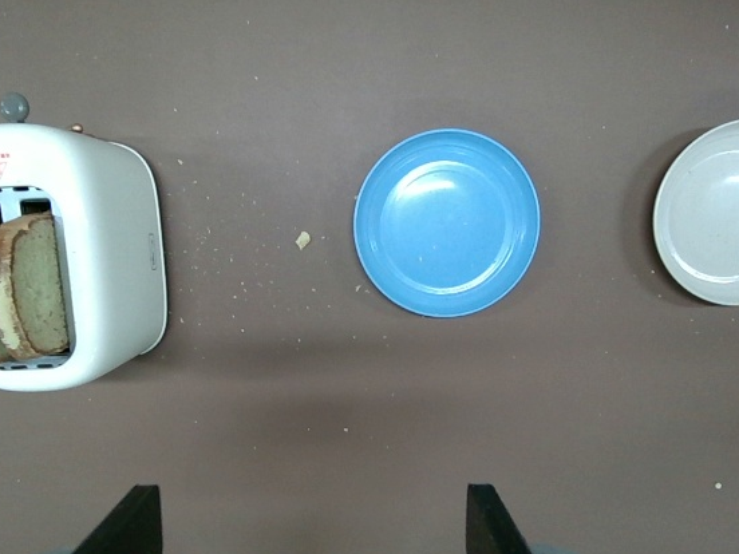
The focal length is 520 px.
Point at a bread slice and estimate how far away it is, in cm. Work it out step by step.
Location: (20, 253)
Endpoints: (15, 219), (33, 357)
Size in pixels = sqrt((33 - 15)**2 + (357 - 219)**2) = 139 px
Actual size ~ 10.3 cm
Depth = focal length * actual size / size in pixels = 520 * 10.3 / 139 = 38.5 cm
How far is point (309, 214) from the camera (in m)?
0.571
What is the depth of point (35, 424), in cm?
60.9
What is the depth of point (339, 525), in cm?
62.7
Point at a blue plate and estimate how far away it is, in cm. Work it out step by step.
Location: (446, 221)
Endpoints: (446, 130), (446, 316)
Size in pixels = 316 - 130 = 186 px
Actual size ~ 19.8 cm
Depth = focal length * actual size / size in pixels = 520 * 19.8 / 186 = 55.4 cm
